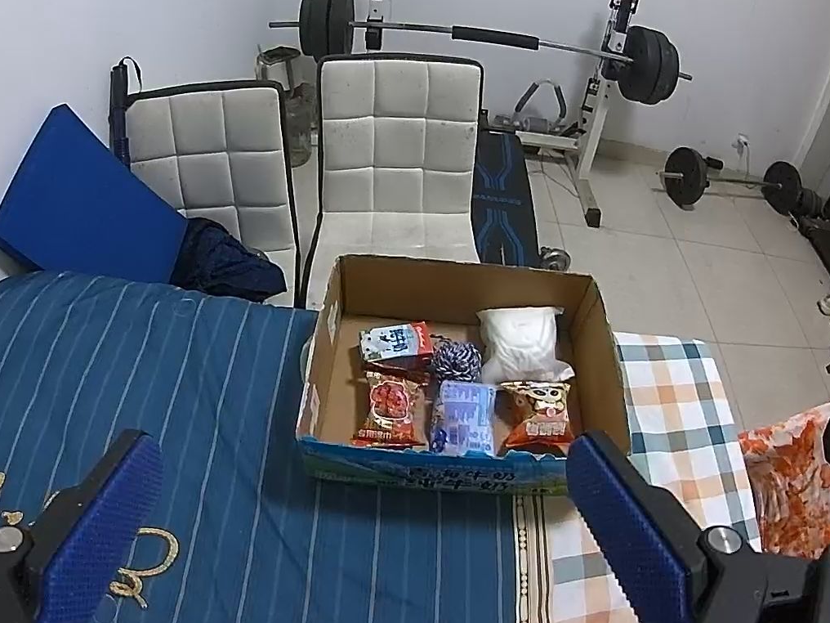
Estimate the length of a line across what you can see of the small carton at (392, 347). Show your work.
Real size ≈ 8.8 cm
Endpoints: (359, 352), (431, 342)
Apparent size = √((431 - 359)² + (352 - 342)²) = 73 px
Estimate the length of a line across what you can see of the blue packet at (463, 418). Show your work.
Real size ≈ 5.7 cm
Endpoints: (442, 418), (493, 419)
Apparent size = √((493 - 442)² + (419 - 418)²) = 51 px
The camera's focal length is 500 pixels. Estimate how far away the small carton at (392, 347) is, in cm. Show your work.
Distance from the camera = focal length × real size / apparent size = 500 × 8.8 / 73 = 60.3 cm
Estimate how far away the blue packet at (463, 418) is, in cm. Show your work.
Distance from the camera = focal length × real size / apparent size = 500 × 5.7 / 51 = 55.9 cm
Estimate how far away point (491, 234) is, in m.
1.655
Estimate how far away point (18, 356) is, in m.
0.570
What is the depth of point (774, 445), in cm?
58.2
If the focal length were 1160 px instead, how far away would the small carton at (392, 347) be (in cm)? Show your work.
Distance from the camera = focal length × real size / apparent size = 1160 × 8.8 / 73 = 139.8 cm
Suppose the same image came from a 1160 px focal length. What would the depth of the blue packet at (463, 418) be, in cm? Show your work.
Distance from the camera = focal length × real size / apparent size = 1160 × 5.7 / 51 = 129.6 cm
